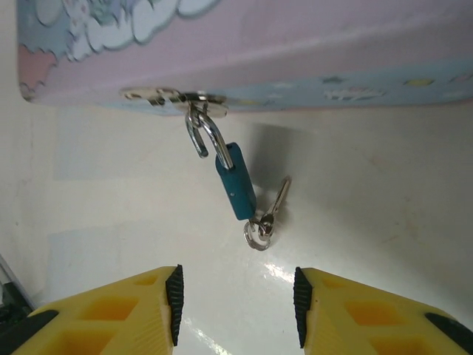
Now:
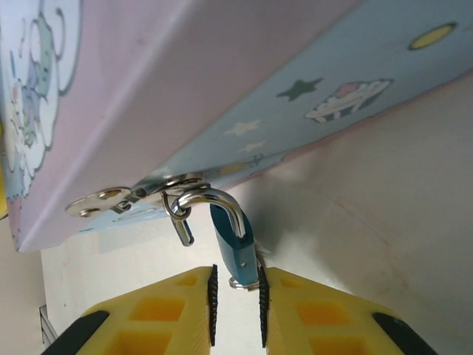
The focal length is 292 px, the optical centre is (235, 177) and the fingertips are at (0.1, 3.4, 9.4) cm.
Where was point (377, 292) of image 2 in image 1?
[387, 237]
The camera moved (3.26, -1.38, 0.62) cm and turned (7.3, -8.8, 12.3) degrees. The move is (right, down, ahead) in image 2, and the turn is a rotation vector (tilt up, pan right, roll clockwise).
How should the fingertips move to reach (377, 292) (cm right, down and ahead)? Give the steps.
Match in image 1: (387, 237)
Lens distortion: small
With the camera's turn undone = (387, 237) rotated by (-7.3, 8.8, -12.3) degrees = (470, 241)
Parallax in x = 470 - 377 = 93 px
Pixels from centre = 470 - 235 = 235 px
Depth = (focal length × move right - pixels from centre × move ahead) / parallax = (292 × 3.26 - 235 × 0.62) / 93 = (951.92 - 145.7) / 93 = 806.22 / 93 = 8.7 cm
Right of the camera = (x - centre x) × depth / focal length = (377 - 235) × 8.7 / 292 = 4.2 cm
Down from the camera = (y - centre y) × depth / focal length = (292 - 177) × 8.7 / 292 = 3.4 cm
Offset = (right, down, depth) - fingertips = (4.2, 3.4, 8.7) - (0.1, 3.4, 9.4) = (4.1, 0.0, -0.7) cm
Between the fingers? maybe
